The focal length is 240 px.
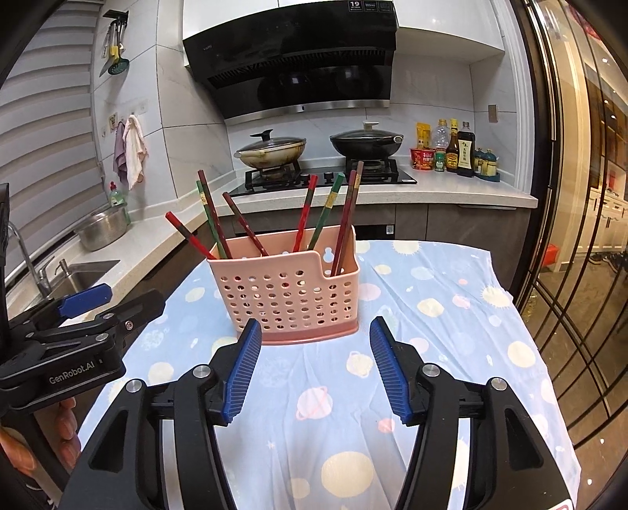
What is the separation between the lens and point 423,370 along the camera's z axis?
7.5 cm

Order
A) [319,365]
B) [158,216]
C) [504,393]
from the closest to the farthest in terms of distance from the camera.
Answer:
[504,393] < [319,365] < [158,216]

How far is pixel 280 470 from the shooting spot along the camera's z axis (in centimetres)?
18.1

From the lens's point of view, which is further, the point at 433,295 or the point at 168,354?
the point at 433,295

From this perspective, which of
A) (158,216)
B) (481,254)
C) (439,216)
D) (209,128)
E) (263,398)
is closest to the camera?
(263,398)

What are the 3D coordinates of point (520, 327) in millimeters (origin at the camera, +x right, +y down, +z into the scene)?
(342, 106, 288)

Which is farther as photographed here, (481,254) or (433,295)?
(481,254)

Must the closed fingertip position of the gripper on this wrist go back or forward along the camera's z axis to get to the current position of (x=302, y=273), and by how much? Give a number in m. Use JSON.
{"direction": "forward", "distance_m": 0.155}

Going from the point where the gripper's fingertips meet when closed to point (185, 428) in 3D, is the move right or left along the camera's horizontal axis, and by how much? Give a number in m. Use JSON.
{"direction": "left", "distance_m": 0.038}

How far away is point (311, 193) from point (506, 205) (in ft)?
2.774

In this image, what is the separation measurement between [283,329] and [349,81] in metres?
1.154

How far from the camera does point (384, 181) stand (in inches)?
33.92

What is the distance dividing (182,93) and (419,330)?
119.6cm

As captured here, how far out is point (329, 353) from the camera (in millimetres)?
318

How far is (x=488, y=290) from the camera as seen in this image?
1.239 feet

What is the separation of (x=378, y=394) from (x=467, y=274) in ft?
1.066

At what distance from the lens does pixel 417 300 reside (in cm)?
38.8

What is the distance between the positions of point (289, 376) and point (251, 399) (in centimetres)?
5.8

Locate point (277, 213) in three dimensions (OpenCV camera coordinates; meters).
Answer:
(-0.134, -0.177, 0.833)

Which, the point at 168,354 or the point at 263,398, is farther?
the point at 168,354

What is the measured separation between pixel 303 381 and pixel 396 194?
664 mm

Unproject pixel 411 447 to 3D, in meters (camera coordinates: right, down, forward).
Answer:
(0.100, 0.192, 0.187)

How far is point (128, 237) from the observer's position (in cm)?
70.3

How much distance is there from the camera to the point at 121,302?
1.423 ft

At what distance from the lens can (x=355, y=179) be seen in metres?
0.306

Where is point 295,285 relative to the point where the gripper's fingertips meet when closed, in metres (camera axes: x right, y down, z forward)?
(-0.025, -0.011, 0.161)

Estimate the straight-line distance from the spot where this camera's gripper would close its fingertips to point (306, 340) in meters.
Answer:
0.222
